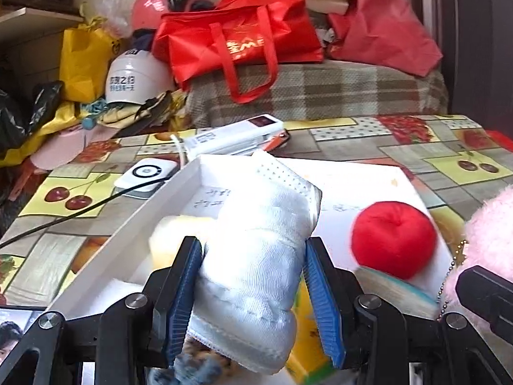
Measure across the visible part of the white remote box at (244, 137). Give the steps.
Physical span ~ 14.7 cm
Opposite edges: (186, 152), (284, 127)
Span in the image = sqrt((284 - 186)**2 + (152 - 127)**2) = 101 px
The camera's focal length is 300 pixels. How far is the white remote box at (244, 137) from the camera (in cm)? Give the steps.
Depth = focal length * physical span / span in the image = 300 * 14.7 / 101 = 43.7 cm
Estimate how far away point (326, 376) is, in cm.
12.3
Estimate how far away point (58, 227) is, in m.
0.282
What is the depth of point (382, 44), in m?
0.662
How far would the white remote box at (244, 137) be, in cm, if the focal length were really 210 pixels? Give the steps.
Depth = focal length * physical span / span in the image = 210 * 14.7 / 101 = 30.6 cm
